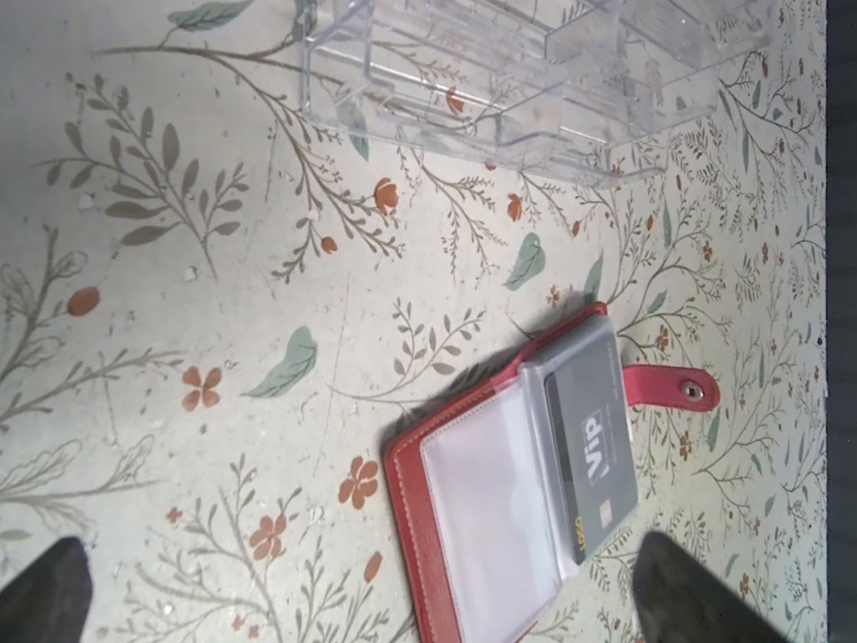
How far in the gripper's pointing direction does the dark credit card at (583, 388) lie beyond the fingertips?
about 0.130 meters
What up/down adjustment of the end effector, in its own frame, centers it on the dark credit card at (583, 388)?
down: 0.074 meters
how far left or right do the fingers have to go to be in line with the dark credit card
right: 0.100 meters
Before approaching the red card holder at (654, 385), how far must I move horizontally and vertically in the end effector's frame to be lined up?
right: 0.156 meters, down: 0.102 meters
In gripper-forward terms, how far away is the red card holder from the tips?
about 0.166 meters
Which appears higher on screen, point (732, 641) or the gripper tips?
the gripper tips
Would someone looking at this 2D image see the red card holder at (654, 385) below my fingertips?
no
